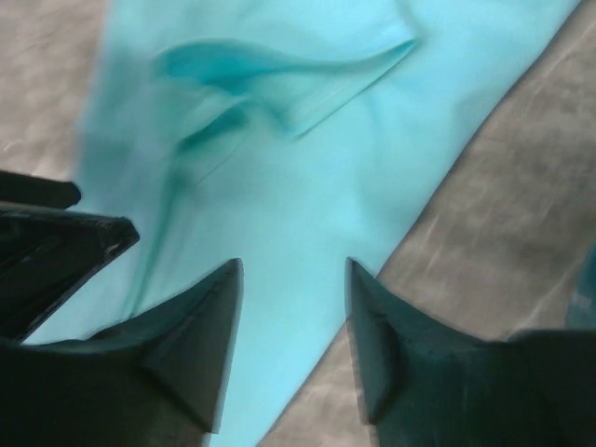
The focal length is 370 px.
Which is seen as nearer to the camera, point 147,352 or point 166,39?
point 147,352

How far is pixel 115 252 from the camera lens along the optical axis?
0.559 feet

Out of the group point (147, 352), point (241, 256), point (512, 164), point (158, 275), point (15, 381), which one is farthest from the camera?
point (158, 275)

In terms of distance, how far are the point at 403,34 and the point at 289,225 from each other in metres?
0.129

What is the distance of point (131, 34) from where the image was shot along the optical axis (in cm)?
23.9

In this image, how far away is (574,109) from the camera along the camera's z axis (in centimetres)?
18.2

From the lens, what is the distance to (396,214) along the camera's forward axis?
21.8cm

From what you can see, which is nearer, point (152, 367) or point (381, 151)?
point (152, 367)

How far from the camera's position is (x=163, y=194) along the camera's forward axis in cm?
25.9

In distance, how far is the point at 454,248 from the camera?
213 mm

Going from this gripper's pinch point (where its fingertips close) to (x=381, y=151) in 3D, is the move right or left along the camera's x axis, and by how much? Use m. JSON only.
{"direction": "right", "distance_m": 0.049}

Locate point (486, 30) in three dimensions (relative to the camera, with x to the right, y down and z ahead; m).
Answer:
(0.092, -0.098, 0.185)

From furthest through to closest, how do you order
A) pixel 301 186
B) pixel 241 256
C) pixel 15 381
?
pixel 241 256 > pixel 301 186 > pixel 15 381

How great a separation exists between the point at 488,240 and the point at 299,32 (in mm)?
161

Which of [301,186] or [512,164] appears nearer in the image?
[512,164]

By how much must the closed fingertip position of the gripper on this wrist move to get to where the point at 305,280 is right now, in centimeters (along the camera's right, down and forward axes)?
(0.6, 2.1, 9.5)

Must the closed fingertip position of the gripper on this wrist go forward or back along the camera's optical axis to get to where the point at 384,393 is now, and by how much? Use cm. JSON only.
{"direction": "back", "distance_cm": 7.3}

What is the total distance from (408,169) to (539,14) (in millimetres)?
97

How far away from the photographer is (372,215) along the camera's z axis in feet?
0.729

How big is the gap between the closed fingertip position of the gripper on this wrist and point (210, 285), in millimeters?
46

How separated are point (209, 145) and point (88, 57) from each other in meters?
0.109

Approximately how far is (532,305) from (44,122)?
14.07 inches

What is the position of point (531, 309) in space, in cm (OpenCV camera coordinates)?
(13.0, 5.1, 20.9)

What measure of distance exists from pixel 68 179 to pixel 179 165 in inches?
3.99

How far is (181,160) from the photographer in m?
0.250

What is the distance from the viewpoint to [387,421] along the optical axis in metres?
0.075

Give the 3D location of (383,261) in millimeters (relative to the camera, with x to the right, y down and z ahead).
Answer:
(48, 24, 226)
